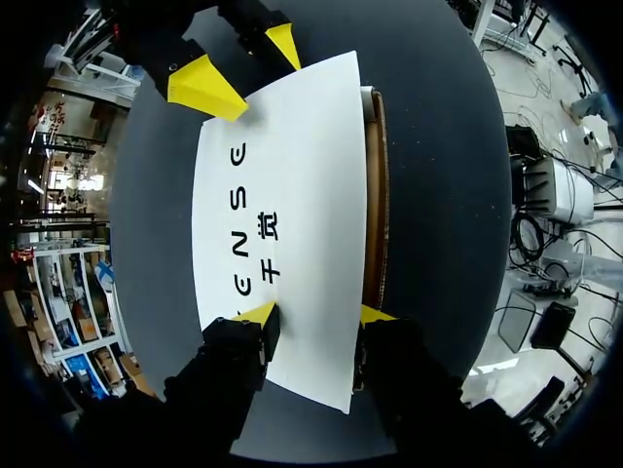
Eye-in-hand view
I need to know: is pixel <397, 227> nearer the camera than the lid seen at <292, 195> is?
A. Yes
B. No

B.

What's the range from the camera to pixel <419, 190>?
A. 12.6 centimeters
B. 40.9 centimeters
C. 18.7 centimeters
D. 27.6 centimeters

A.

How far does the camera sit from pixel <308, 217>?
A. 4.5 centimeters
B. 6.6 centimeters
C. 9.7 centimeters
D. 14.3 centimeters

C.

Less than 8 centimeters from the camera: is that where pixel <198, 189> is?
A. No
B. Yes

A.

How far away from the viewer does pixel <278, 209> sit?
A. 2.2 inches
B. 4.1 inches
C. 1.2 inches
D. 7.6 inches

B.

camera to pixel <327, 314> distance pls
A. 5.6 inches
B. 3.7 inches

B.

